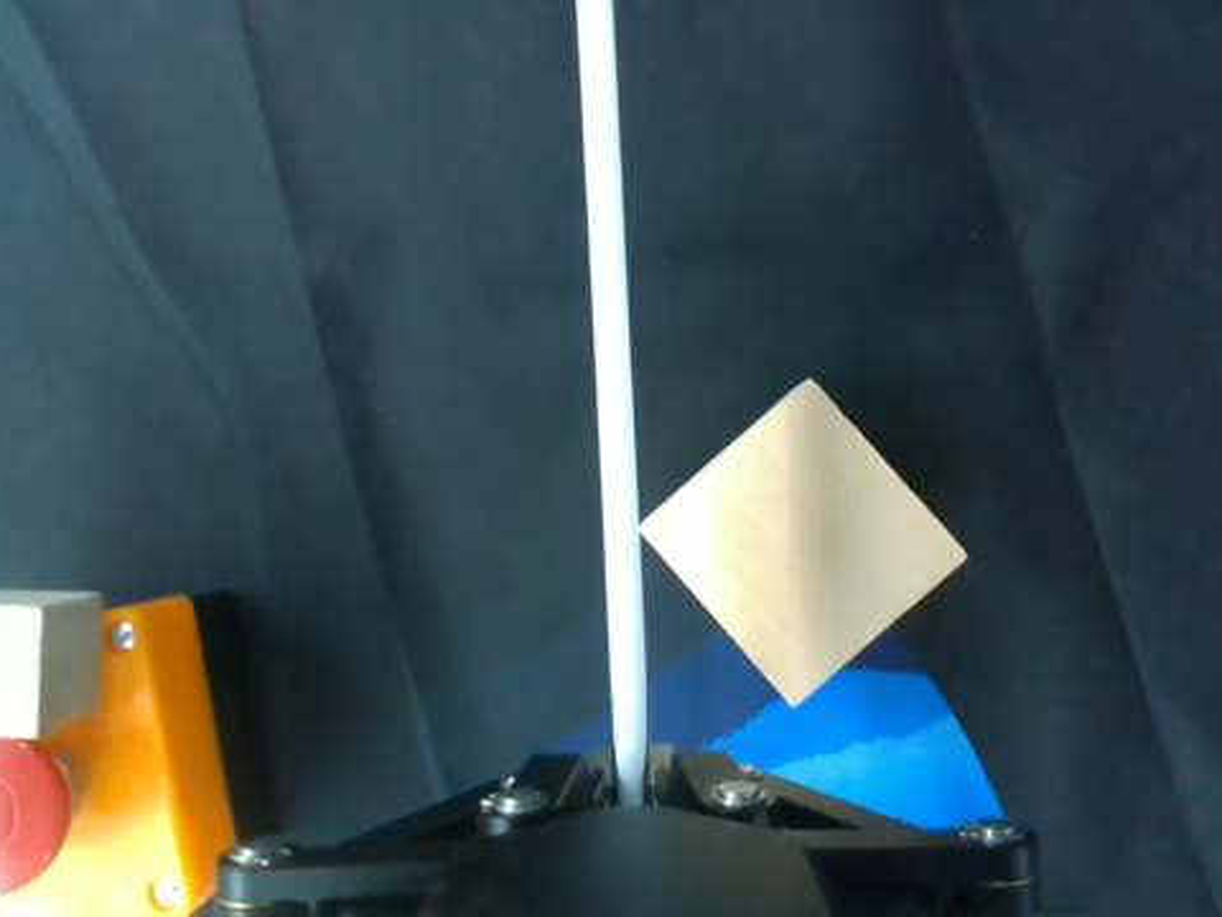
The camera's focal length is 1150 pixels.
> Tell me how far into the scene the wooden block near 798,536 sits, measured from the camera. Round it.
That's 29 centimetres.
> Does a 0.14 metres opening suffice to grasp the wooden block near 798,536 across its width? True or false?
true
